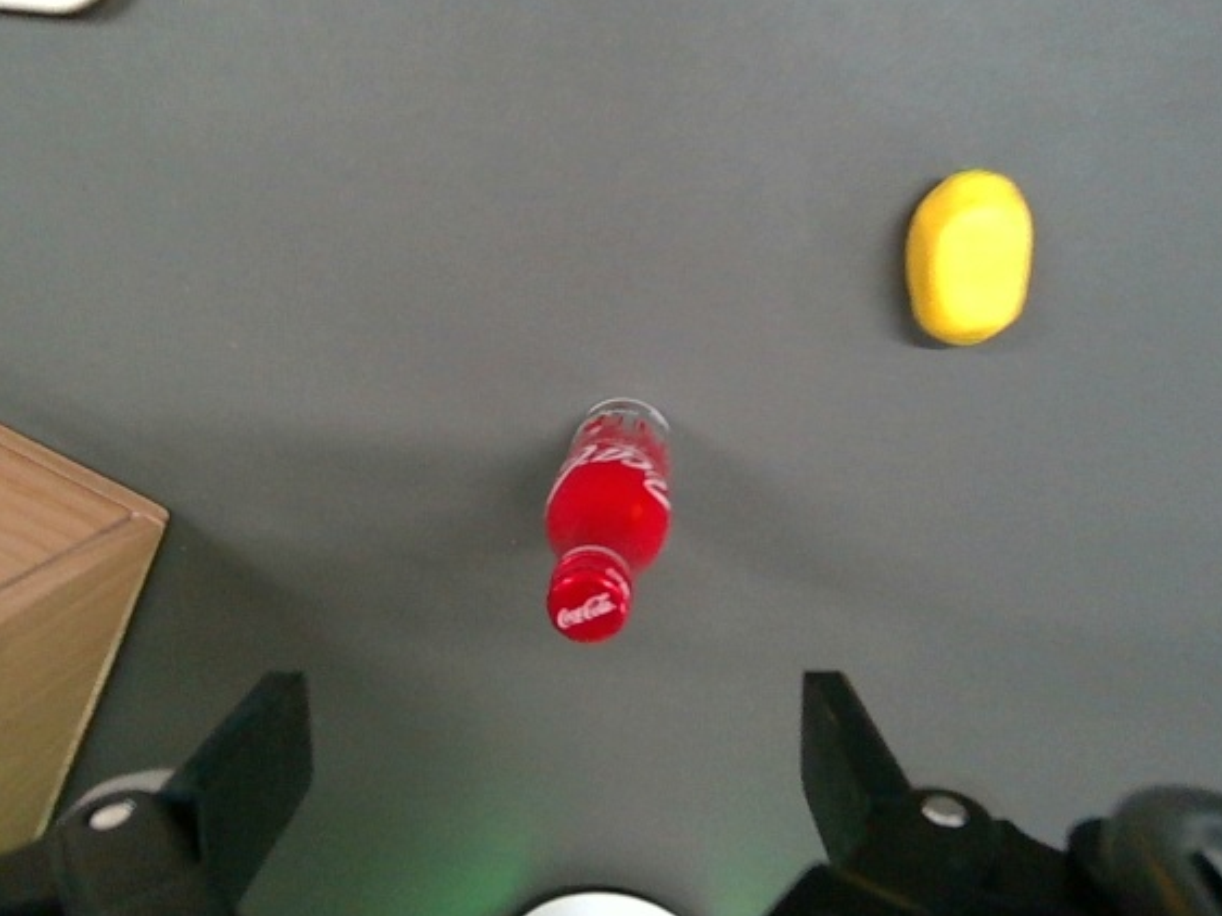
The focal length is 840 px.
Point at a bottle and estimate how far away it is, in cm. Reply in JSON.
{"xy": [611, 495], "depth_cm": 33.9}
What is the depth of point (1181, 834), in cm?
9.0
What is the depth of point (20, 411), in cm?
47.9
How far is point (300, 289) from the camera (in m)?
0.45
